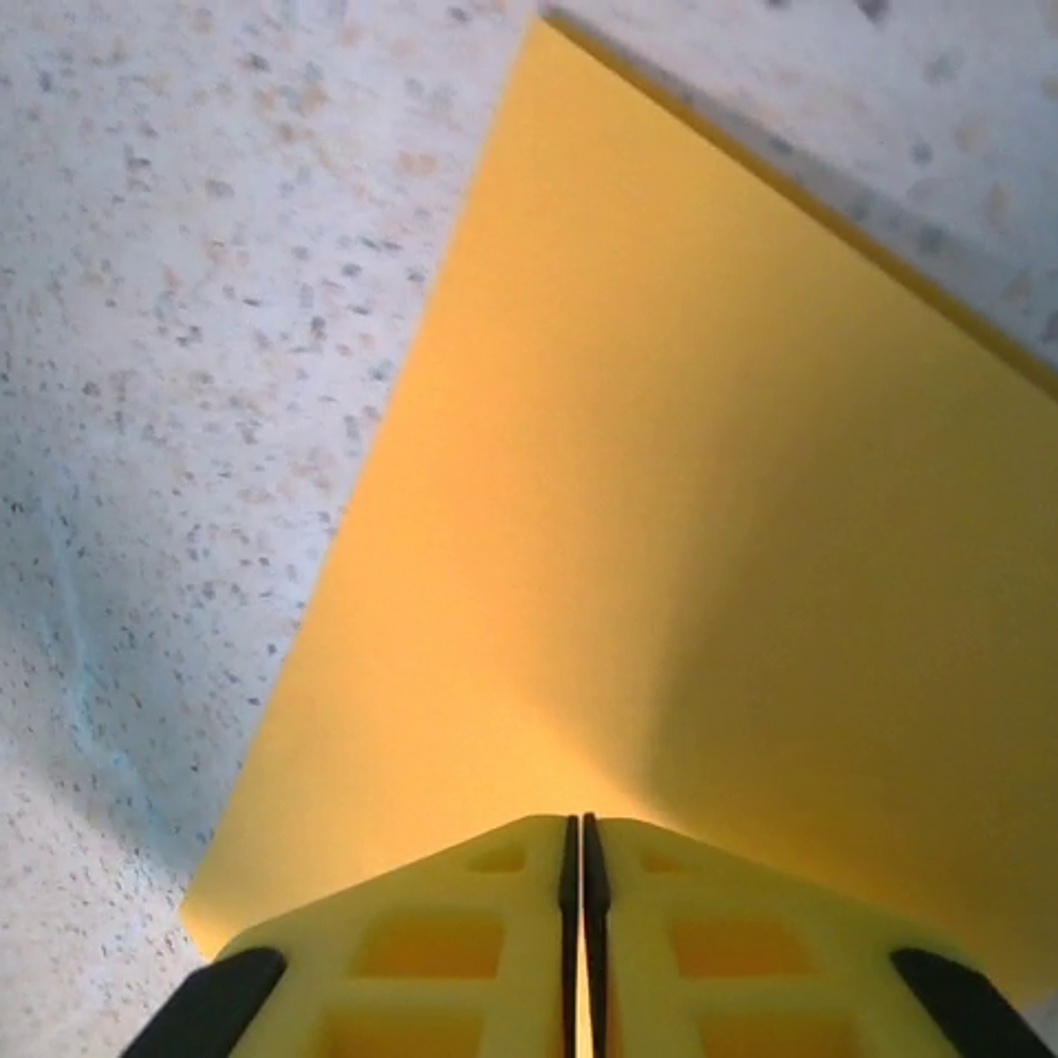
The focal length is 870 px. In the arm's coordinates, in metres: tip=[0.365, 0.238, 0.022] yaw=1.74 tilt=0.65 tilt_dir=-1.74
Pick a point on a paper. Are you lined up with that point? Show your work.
Paper: at (787, 574)
Spot straight below the gripper: (642, 807)
Offset right in the picture ≈ 0.017 m
Offset up in the picture ≈ 0.033 m
Picture right, in the arm's axes = (cos(yaw), sin(yaw)) = (cos(1.74), sin(1.74)) = (-0.168, 0.986)
Picture up, in the arm's axes = (-sin(yaw), cos(yaw)) = (-0.986, -0.168)
Move = offset right × picture right + offset up × picture up = 0.017 × (-0.168, 0.986) + 0.033 × (-0.986, -0.168) = (-0.035, 0.011) m
Target = tip + move = (0.365, 0.238) + (-0.035, 0.011) = (0.330, 0.249) m
Length of the move = √((-0.035)² + 0.011²) = 0.037 m
Lined up (within 0.02 m)? 0.037 ≥ 0.02, so no
